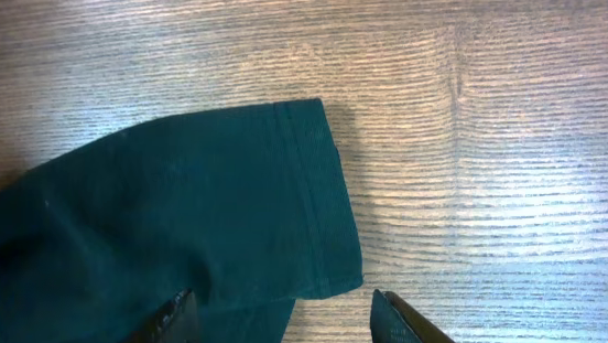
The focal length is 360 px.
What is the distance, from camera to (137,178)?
0.526 ft

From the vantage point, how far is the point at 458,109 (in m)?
0.153

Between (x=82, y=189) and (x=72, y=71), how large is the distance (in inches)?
2.25

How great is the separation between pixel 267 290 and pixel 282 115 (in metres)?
0.077

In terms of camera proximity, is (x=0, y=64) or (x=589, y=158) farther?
(x=0, y=64)

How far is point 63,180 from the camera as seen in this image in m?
0.164

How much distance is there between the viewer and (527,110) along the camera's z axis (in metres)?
0.150

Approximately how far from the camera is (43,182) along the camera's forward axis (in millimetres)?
165

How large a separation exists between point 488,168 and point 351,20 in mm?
86

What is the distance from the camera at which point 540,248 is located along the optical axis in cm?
15.0

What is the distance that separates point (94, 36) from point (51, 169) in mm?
66

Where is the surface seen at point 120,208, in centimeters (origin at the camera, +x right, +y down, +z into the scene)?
(-8.5, 1.7, 16.2)

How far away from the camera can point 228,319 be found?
15.9 centimetres

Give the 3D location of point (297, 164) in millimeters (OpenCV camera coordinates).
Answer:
(-3, -3, 153)

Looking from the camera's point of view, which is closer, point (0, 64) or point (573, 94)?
point (573, 94)

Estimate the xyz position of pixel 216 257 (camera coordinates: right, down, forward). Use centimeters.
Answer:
(-3.9, 3.8, 15.8)

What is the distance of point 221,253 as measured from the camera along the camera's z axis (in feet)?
0.518

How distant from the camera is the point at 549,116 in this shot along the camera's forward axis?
0.150 m

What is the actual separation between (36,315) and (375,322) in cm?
16.7

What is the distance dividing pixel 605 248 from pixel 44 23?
0.886 ft
